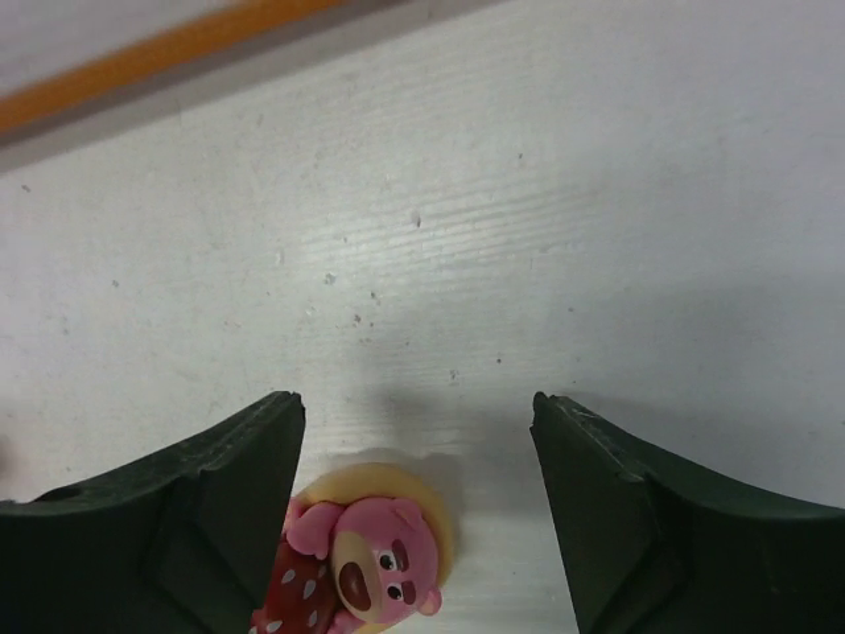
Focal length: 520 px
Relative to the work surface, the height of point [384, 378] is 0.0 centimeters.
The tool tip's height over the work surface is 2.5 centimeters.
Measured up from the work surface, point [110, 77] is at 2.2 centimeters.
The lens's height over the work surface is 16.7 centimeters.
